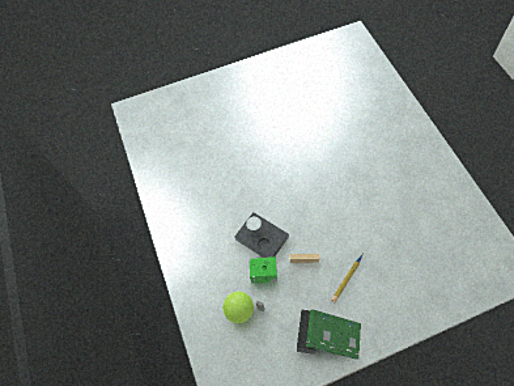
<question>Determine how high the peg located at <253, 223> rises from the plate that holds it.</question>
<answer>About 3.3cm</answer>
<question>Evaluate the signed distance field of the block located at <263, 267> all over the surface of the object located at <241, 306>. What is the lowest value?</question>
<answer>About 3.4cm</answer>
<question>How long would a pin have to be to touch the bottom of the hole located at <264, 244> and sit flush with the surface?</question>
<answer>About 0.8cm</answer>
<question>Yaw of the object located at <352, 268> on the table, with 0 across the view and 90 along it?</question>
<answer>About 54 degrees</answer>
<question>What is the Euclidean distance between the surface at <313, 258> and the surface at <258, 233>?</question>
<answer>About 14.6cm</answer>
